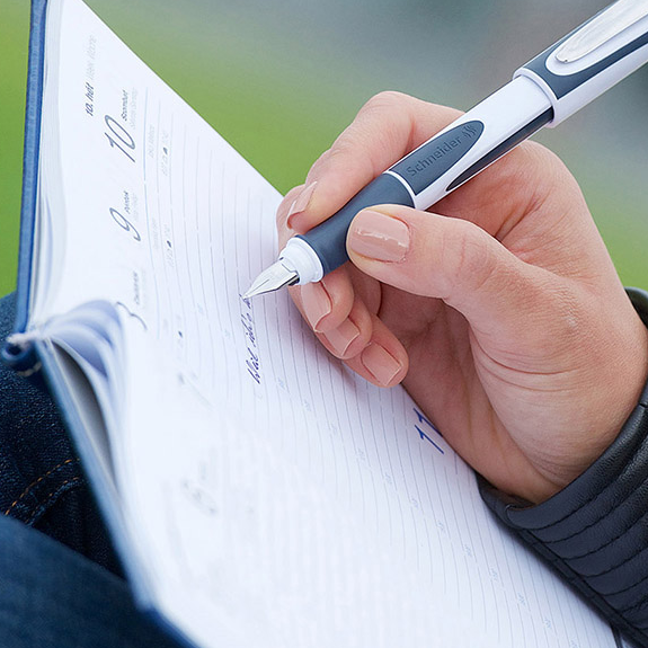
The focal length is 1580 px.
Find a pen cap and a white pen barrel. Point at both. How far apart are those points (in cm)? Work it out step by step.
Pen cap: pixel (626, 34), depth ≈ 43.2 cm
White pen barrel: pixel (473, 141), depth ≈ 43.4 cm
Difference across the image ≈ 5.1 cm
Depth difference = 43.4 − 43.2 = 0.2 cm
Total distance = √(difference across the image² + depth difference²) = √(5.1² + 0.2²) = 5.1 cm
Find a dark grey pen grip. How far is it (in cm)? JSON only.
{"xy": [342, 220], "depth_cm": 42.6}
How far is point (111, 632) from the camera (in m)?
0.326
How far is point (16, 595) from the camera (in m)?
0.321
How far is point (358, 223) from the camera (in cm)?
41.7
